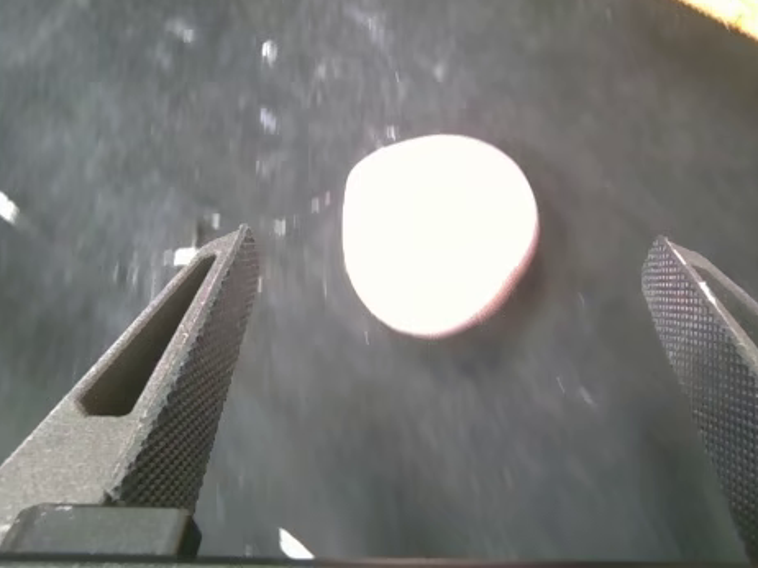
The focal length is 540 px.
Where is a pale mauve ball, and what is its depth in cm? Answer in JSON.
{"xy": [438, 230], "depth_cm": 17.3}
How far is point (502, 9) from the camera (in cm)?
20.9
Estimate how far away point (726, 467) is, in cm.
9.3
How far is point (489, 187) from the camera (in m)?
0.175
